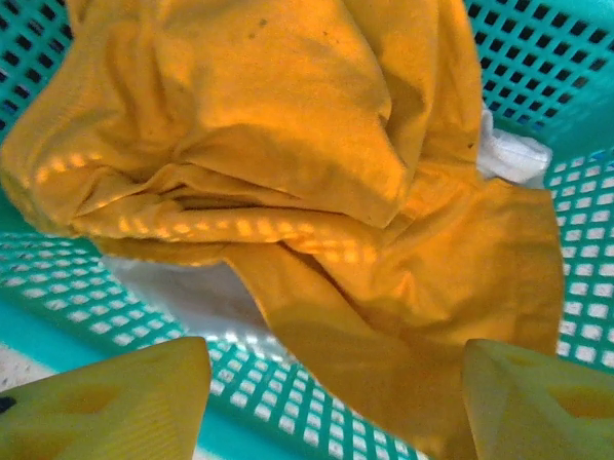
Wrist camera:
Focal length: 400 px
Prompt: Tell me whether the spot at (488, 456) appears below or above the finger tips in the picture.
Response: below

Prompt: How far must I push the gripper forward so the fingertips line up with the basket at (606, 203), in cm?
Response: 12.3

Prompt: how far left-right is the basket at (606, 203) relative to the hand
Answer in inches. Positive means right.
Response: +5.6

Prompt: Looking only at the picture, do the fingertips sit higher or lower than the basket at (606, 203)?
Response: lower

